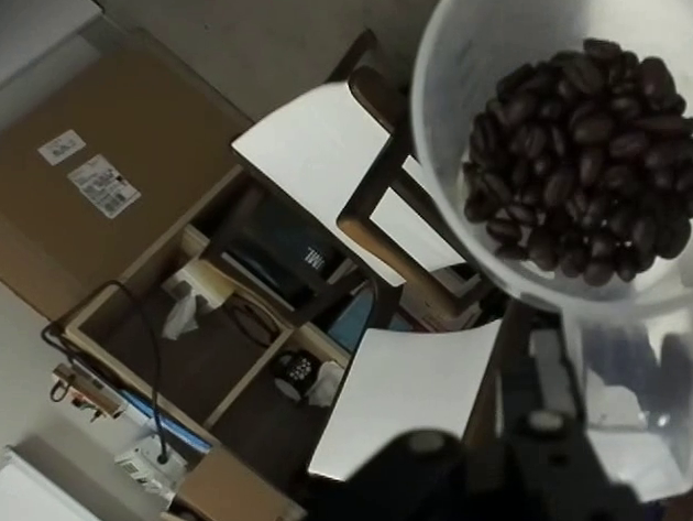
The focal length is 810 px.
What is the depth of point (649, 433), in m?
0.157
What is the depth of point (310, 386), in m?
2.028
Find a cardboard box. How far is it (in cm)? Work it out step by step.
Pixel: (69, 193)
Endpoints: (32, 112), (154, 241)
Size in pixels = sqrt((154 - 32)**2 + (241 - 112)**2) = 178 px
Physical size ~ 51.8 cm
Depth = focal length * physical size / size in pixels = 810 * 51.8 / 178 = 235.7 cm
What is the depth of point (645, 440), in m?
0.157
